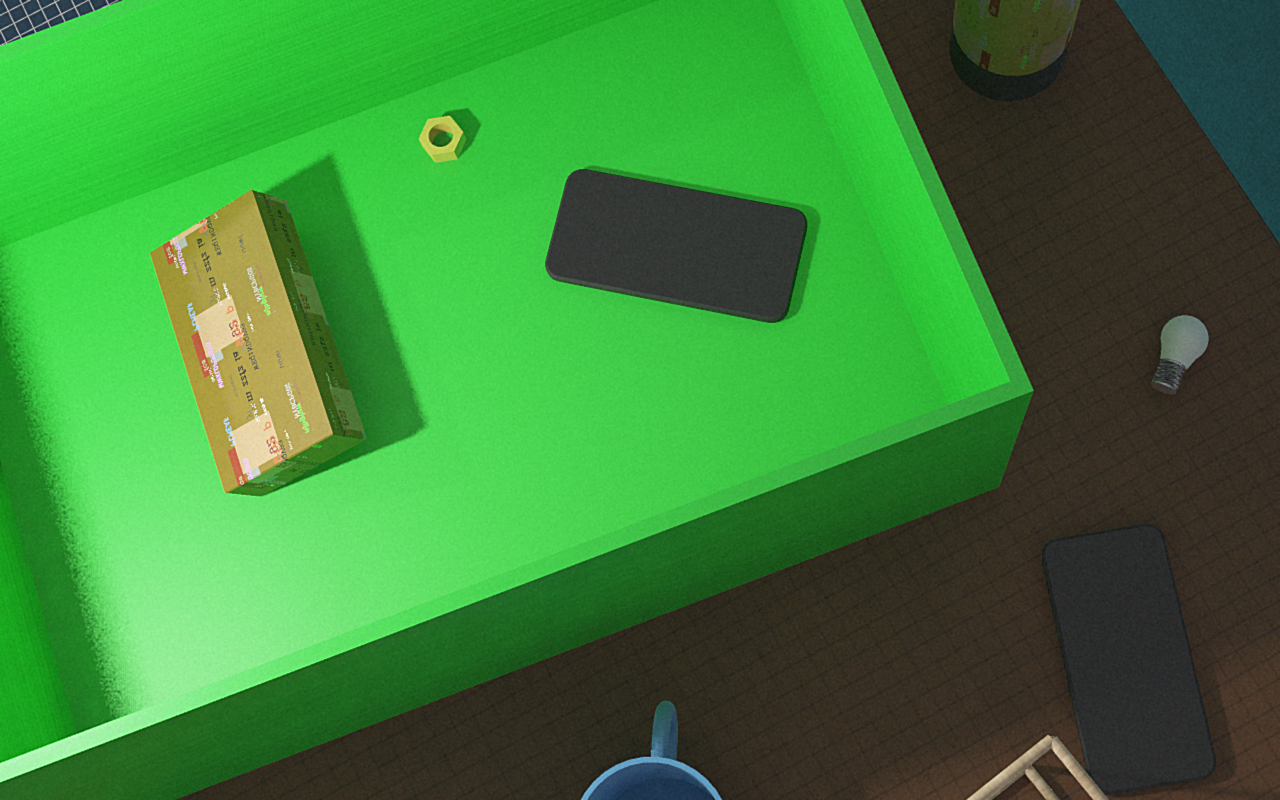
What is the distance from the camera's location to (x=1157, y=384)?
1.245 m

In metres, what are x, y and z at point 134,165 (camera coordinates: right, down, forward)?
(-0.329, -0.152, 1.316)

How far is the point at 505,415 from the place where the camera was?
129.3cm

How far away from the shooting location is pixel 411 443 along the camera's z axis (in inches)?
50.92

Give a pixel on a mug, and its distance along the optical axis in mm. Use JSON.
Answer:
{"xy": [654, 770], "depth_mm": 1173}

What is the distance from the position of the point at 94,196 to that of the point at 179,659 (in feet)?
1.026

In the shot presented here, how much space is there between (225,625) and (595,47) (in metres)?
0.450

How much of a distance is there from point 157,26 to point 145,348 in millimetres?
243

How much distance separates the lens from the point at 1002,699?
1.220m

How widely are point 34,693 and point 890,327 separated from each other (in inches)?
22.50

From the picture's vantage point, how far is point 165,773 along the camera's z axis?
3.823 ft

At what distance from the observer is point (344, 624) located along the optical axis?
126.6 centimetres

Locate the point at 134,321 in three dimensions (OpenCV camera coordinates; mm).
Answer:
(-333, -52, 1333)

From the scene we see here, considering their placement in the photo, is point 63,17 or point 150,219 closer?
point 150,219

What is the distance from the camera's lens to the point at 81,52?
117.0 cm

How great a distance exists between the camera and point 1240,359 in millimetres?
1263

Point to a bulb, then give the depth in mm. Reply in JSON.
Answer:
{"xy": [1179, 351], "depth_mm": 1243}

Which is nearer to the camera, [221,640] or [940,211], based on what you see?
[940,211]

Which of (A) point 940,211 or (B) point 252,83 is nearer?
(A) point 940,211
